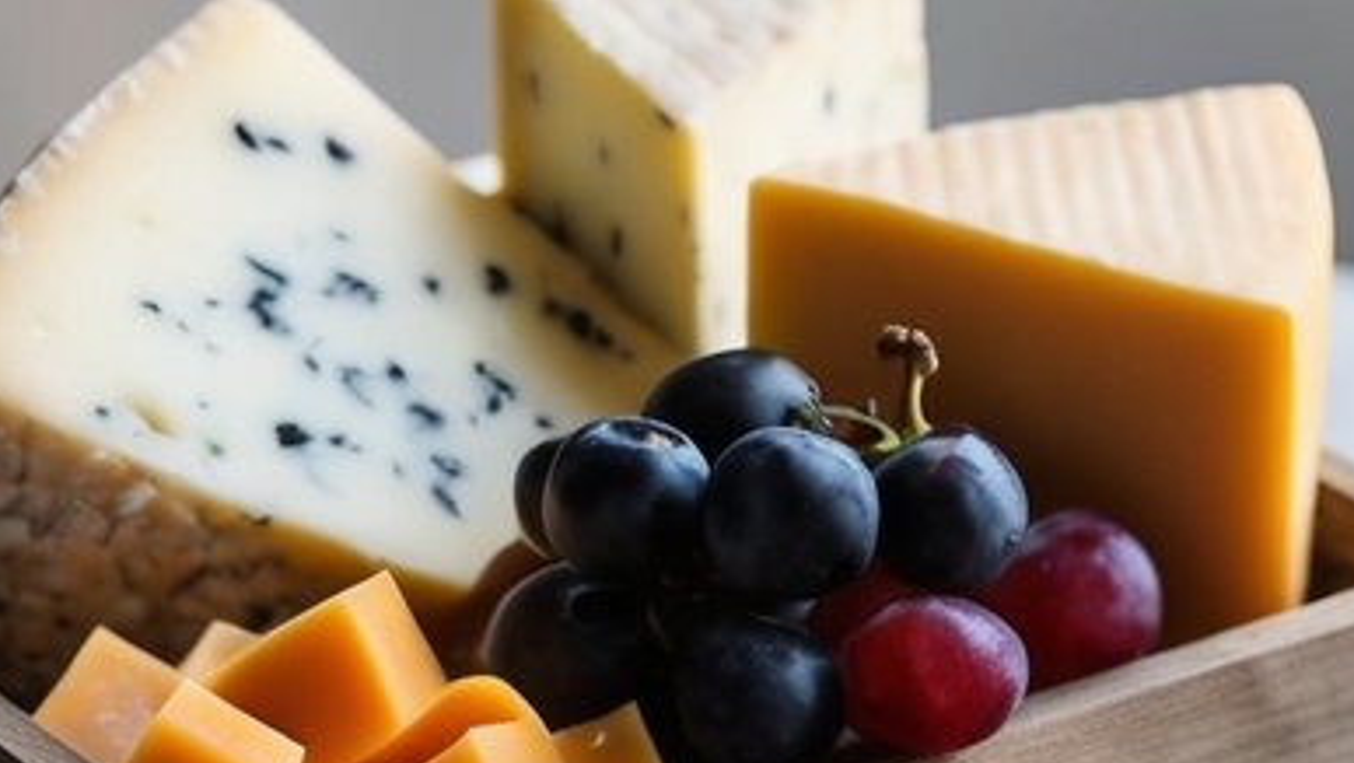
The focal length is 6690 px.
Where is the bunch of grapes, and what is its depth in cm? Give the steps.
Position in the image: (799, 575)
Endpoints: (530, 544), (1159, 593)
Span in pixels = √((1159 − 530)² + (593 − 544)²) = 631 px
Actual span ≈ 8.2 cm
Depth = focal length × actual span ÷ span in pixels = 6690 × 8.2 ÷ 631 = 86.9 cm
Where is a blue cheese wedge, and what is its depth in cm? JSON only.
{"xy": [222, 365], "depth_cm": 92.4}
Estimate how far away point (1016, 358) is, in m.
0.916
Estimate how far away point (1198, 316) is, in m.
0.900
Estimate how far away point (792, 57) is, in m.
0.973
